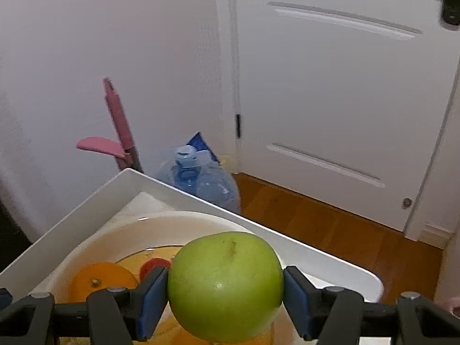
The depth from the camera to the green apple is 5 in.
